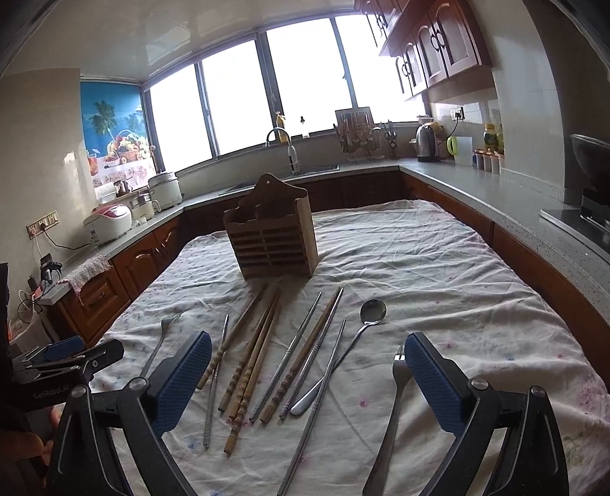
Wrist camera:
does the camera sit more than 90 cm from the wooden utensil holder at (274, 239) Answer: No
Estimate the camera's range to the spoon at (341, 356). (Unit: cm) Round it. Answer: Around 25 cm
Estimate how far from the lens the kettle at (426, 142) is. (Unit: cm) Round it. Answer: Around 123 cm
